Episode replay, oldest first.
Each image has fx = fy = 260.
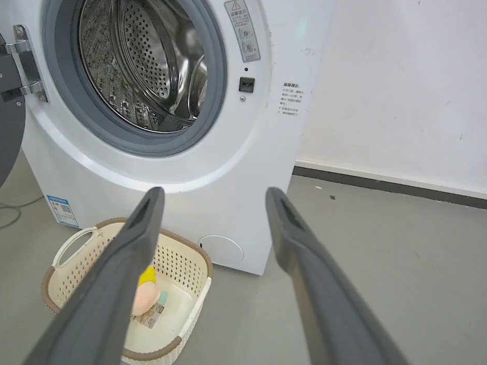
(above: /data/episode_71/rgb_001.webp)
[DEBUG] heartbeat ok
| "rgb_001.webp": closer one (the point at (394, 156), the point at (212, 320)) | point at (212, 320) |
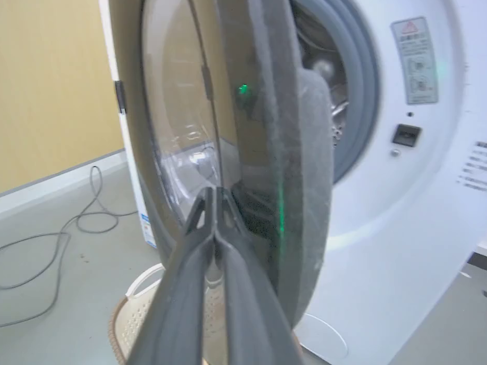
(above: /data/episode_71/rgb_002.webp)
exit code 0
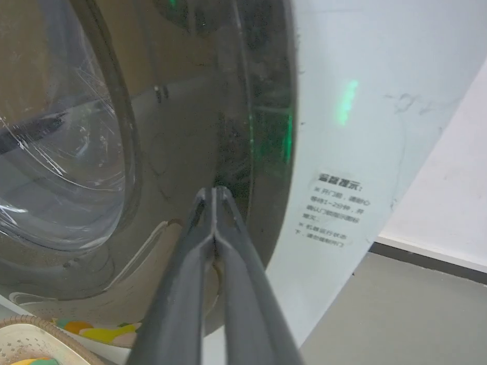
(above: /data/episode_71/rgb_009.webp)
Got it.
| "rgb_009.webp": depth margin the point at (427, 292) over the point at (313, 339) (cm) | 18.2 |
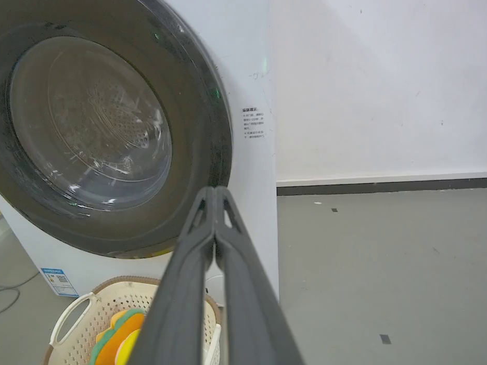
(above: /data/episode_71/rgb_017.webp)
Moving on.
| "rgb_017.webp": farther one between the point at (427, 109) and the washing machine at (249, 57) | point at (427, 109) |
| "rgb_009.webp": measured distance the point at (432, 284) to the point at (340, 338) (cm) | 38.0 |
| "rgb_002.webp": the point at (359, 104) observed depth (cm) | 30.4 |
